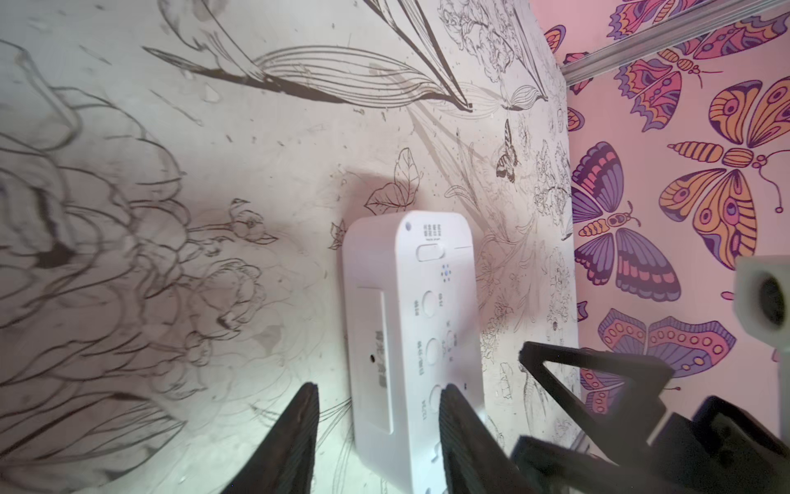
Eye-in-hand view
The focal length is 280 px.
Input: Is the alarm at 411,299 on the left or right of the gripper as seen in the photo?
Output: I'm going with right.
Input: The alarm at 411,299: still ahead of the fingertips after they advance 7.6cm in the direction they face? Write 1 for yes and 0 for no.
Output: 0
